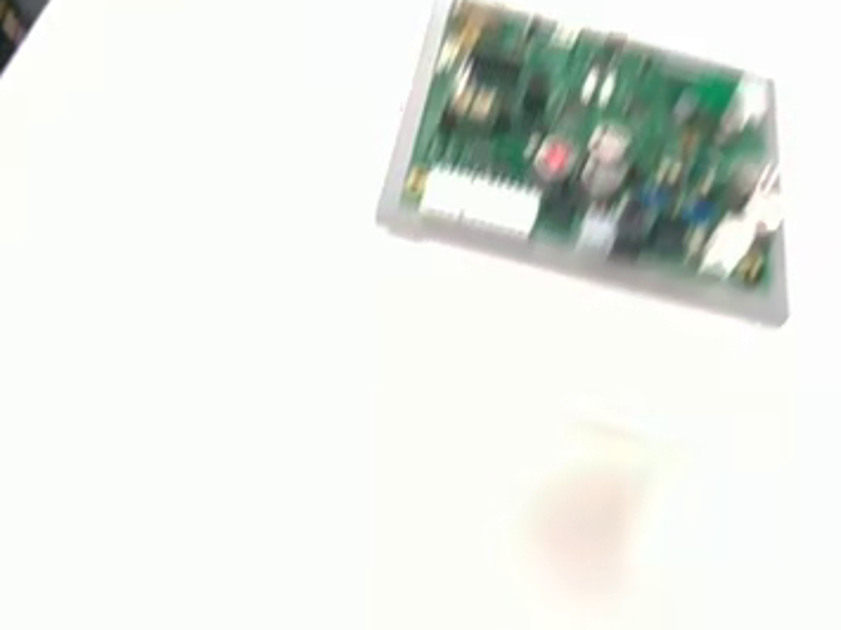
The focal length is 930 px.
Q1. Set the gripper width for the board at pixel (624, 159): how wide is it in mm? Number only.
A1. 187

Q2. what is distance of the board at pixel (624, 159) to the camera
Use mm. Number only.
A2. 455

